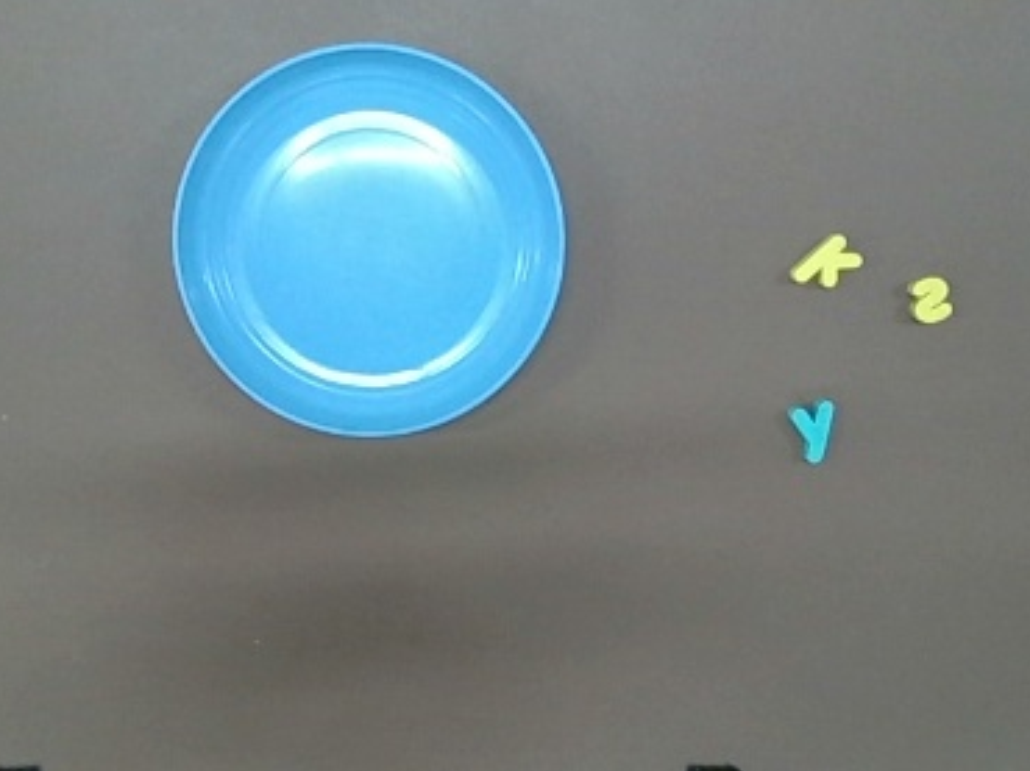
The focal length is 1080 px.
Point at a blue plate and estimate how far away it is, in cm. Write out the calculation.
Pixel: (368, 218)
Edges: (173, 240), (563, 240)
Apparent size = 563 − 173 = 390 px
Actual size ≈ 19.7 cm
Distance = focal length × actual size / apparent size = 1080 × 19.7 / 390 = 54.6 cm
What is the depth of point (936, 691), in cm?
61.8
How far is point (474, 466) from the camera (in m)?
0.590
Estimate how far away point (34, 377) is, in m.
0.575
